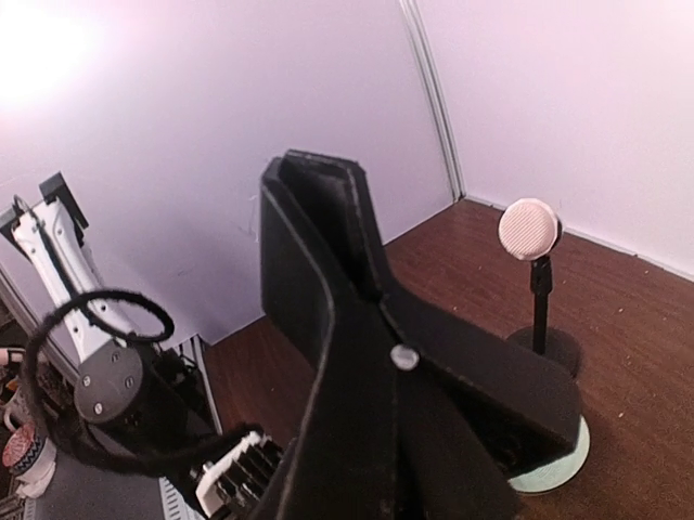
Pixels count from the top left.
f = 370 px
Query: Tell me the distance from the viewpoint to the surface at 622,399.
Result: Around 13.1 in
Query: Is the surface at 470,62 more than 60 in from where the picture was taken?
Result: No
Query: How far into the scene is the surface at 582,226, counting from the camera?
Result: Around 24.4 in
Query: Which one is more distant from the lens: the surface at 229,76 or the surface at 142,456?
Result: The surface at 229,76
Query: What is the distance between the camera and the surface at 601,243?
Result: Around 22.4 in
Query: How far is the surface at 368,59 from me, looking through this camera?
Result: Around 28.2 in
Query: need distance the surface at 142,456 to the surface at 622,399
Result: Around 19.0 in
